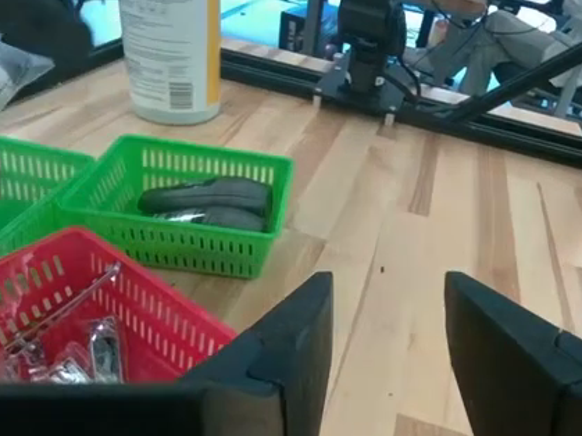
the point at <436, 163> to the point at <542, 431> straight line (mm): 520
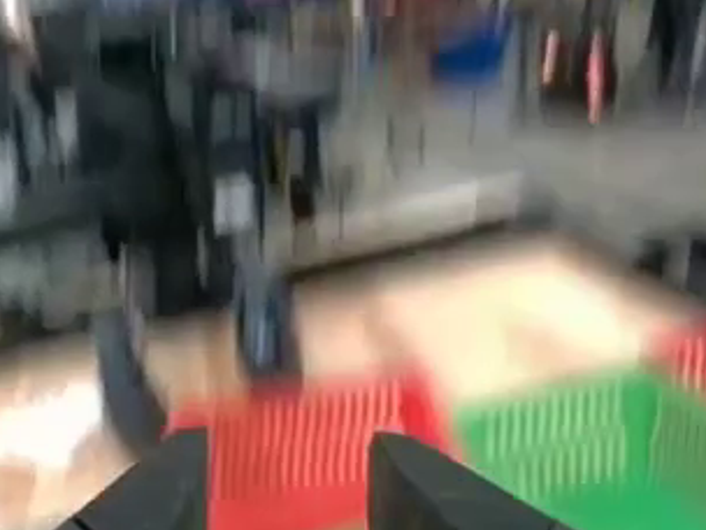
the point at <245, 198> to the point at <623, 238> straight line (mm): 337
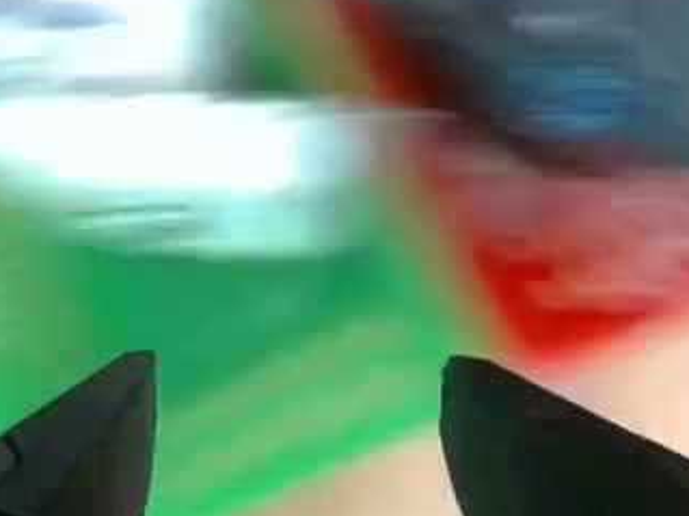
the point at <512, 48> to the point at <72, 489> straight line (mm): 130
